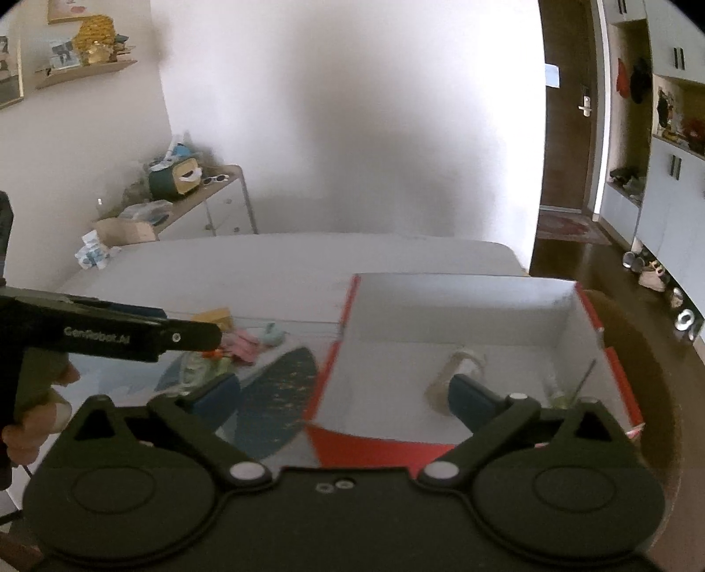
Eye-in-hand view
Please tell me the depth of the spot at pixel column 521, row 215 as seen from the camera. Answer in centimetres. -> 116.2 cm
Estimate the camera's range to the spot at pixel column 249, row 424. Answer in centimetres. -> 34.4 cm
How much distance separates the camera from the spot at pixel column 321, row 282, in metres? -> 0.565 m
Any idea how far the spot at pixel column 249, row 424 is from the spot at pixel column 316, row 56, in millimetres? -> 1206 mm
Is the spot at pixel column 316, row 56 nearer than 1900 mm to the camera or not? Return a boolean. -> true
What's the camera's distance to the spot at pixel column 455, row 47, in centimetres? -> 83.9 cm
